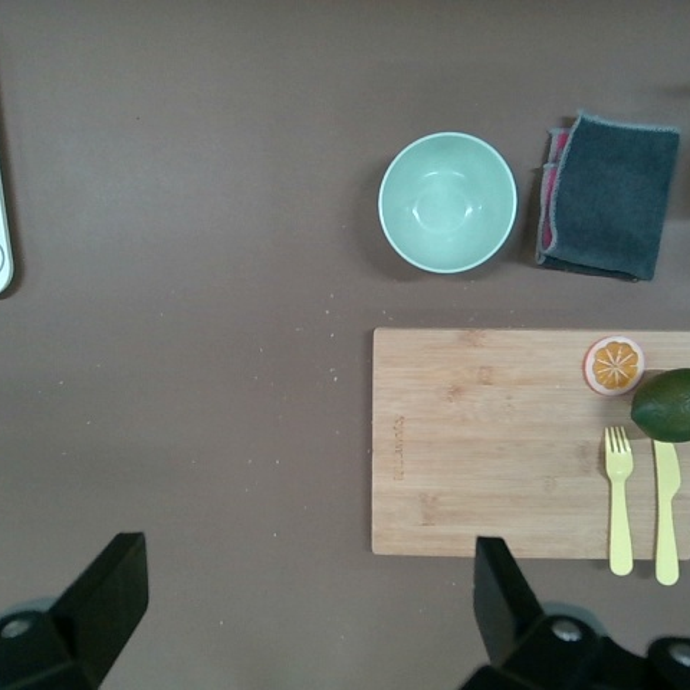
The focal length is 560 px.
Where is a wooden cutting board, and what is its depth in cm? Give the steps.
Pixel: (488, 417)
Edge pixels: (541, 556), (544, 330)
Apparent size = √((544 - 541)² + (556 - 330)²) = 226 px
True size ≈ 23.6 cm
Depth = focal length × true size / apparent size = 560 × 23.6 / 226 = 58.5 cm
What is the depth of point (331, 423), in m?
0.578
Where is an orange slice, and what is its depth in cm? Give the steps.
Pixel: (613, 367)
Edge pixels: (584, 365), (643, 365)
Apparent size = 643 - 584 = 59 px
True size ≈ 5.6 cm
Depth = focal length × true size / apparent size = 560 × 5.6 / 59 = 53.2 cm
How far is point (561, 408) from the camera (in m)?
0.549
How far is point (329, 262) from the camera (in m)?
0.552
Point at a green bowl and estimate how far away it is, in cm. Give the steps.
Pixel: (446, 197)
Edge pixels: (447, 132), (447, 272)
Apparent size = 272 - 132 = 140 px
True size ≈ 12.1 cm
Depth = focal length × true size / apparent size = 560 × 12.1 / 140 = 48.4 cm
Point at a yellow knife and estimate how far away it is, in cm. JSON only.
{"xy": [667, 460], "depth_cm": 55.0}
